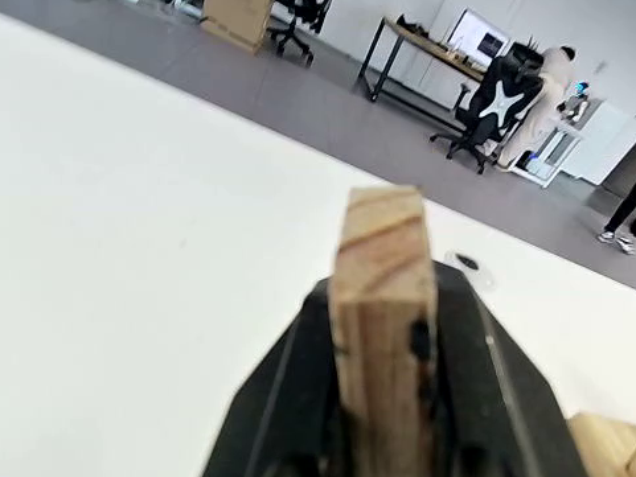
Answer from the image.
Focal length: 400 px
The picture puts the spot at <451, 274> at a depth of three inches.
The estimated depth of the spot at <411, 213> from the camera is three inches.
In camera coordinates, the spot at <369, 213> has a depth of three inches.
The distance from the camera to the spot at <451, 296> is three inches.
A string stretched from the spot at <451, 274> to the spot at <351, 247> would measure one inch.
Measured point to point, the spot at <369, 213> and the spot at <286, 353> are one inch apart.
